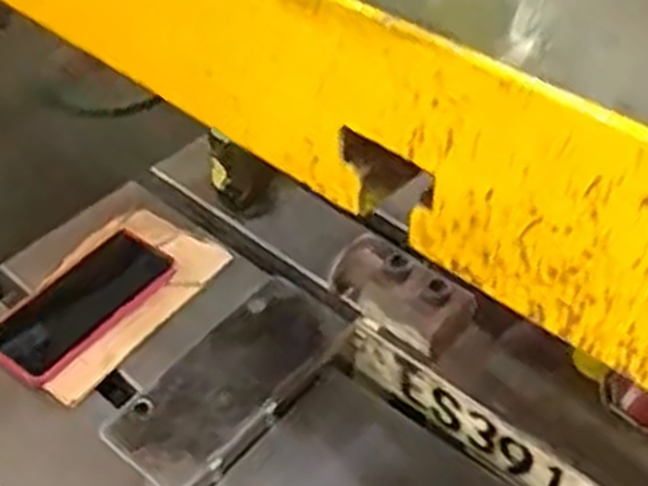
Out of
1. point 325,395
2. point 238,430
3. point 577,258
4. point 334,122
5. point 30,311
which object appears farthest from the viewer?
point 30,311

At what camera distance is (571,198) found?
0.278 meters

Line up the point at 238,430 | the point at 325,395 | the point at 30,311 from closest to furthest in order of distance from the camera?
the point at 238,430 → the point at 325,395 → the point at 30,311

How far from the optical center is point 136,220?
896 millimetres

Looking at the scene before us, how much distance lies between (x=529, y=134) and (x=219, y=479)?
36.9 cm

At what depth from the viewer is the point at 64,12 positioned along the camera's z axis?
0.444 metres

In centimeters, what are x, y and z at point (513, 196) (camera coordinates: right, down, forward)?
(5.6, -1.4, 29.4)

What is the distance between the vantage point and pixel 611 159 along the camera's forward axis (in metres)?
0.261

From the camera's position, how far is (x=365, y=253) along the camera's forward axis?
2.080ft

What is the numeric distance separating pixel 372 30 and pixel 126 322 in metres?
0.555

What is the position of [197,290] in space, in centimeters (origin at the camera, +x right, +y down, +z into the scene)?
(-11.1, 4.1, 84.6)

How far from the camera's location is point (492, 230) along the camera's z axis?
308 mm

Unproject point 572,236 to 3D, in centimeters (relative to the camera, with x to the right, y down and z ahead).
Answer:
(7.1, -0.2, 28.7)

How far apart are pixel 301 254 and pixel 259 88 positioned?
22.34 inches

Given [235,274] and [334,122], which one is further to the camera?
[235,274]

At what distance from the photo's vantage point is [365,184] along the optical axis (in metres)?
0.350

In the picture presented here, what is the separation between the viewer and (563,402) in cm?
61.6

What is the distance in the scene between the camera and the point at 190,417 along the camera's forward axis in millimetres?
593

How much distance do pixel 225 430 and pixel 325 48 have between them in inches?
12.76

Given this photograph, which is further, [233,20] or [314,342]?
[314,342]

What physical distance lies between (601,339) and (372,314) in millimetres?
343

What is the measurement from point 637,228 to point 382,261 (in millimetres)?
362

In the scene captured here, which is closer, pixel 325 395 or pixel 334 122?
pixel 334 122
